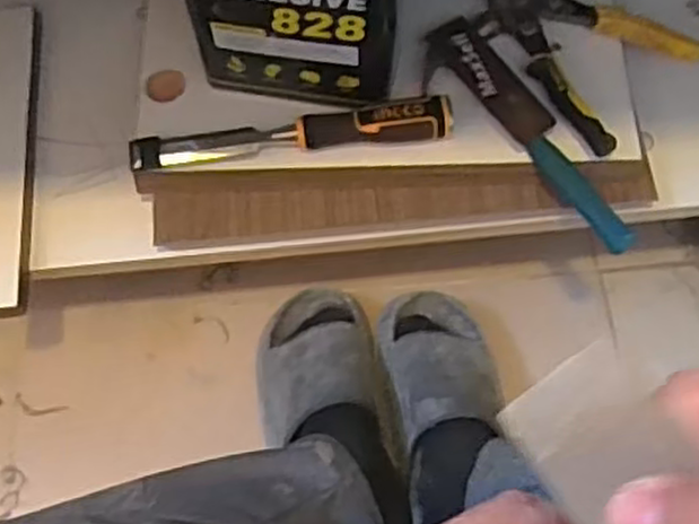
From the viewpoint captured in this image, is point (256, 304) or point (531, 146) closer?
point (531, 146)

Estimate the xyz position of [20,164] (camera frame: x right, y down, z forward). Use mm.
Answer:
(-296, -87, 750)

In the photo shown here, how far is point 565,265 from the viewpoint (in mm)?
892

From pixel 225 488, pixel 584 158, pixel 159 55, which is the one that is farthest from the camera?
pixel 159 55

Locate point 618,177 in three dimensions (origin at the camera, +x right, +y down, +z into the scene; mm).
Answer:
(240, -75, 737)

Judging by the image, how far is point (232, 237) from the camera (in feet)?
2.375

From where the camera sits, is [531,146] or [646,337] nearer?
[531,146]

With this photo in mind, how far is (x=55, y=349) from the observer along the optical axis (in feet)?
2.790

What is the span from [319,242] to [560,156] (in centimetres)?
21.9

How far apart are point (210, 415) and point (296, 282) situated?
0.521 ft

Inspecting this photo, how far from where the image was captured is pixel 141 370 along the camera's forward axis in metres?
0.846

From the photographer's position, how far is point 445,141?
710 millimetres

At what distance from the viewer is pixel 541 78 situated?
2.403 feet

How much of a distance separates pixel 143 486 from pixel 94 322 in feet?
0.954

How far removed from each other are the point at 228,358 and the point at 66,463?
188 mm

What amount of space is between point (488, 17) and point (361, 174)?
19.1 centimetres

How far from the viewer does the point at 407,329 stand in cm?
79.4

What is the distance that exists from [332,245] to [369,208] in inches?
1.83

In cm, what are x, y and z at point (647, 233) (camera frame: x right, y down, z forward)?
(32.3, -3.1, 89.5)

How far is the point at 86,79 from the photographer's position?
908 millimetres

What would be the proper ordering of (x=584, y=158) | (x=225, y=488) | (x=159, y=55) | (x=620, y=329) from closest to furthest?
1. (x=225, y=488)
2. (x=584, y=158)
3. (x=159, y=55)
4. (x=620, y=329)

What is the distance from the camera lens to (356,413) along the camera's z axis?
2.415ft

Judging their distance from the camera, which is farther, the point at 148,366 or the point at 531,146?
the point at 148,366
